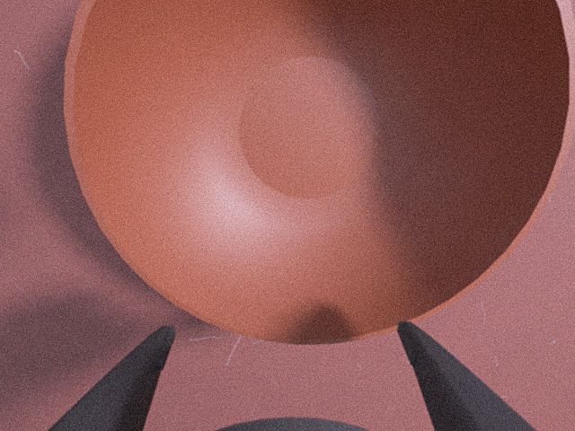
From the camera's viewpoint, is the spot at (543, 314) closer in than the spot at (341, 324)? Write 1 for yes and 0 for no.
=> 0
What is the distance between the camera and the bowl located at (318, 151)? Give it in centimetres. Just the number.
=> 17.2
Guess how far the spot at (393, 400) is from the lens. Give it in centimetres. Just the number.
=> 26.8
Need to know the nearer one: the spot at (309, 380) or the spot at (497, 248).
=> spot at (497, 248)
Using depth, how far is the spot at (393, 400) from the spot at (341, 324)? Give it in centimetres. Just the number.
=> 15.6
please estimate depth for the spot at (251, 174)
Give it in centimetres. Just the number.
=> 17.7
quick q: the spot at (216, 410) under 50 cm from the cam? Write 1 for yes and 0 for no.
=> 1
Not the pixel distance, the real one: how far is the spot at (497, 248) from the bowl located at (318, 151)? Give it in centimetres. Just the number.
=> 9.1
